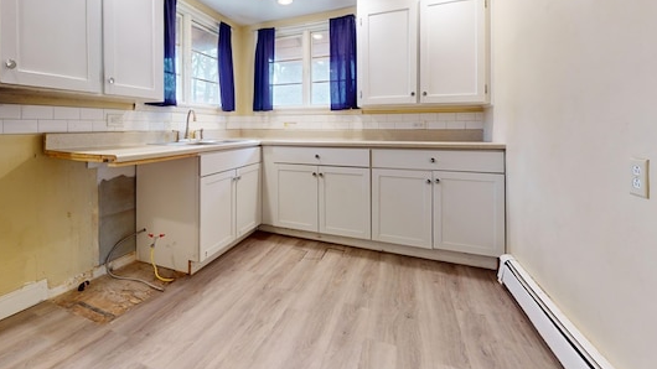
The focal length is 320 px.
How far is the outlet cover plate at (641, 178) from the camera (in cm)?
104.6
